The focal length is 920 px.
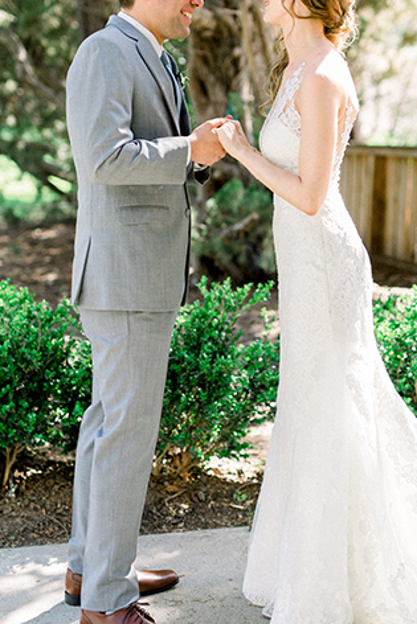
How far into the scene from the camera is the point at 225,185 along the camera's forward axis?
24.4ft

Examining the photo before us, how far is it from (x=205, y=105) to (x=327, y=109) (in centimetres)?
544

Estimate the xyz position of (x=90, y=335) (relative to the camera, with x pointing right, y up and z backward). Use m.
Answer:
(-0.36, -0.07, -2.87)

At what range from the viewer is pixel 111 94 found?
258 cm

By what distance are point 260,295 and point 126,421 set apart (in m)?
1.45

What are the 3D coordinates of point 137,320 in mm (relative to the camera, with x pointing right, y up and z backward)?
(-215, -25, -2783)

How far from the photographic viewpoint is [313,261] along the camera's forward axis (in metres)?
2.86

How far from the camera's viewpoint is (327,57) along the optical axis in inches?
106

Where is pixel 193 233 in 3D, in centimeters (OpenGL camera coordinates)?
(-12, 63, -728)

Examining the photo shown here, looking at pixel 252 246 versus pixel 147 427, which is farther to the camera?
pixel 252 246

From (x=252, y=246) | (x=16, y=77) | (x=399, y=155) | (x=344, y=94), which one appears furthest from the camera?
(x=16, y=77)

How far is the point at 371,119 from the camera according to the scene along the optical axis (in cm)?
2624

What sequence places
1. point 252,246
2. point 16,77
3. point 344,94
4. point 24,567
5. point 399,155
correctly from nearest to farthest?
point 344,94, point 24,567, point 252,246, point 399,155, point 16,77

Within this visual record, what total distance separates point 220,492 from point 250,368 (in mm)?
575

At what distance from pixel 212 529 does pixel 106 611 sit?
3.33 ft

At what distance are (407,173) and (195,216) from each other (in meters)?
3.22

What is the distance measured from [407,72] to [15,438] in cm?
1923

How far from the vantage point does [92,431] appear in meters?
3.05

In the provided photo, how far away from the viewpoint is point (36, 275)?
1016 cm

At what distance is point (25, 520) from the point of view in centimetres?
381

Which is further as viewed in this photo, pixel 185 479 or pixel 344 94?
pixel 185 479

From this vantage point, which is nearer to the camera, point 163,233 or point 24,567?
point 163,233

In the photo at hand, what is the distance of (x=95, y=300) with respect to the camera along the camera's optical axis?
9.08 ft
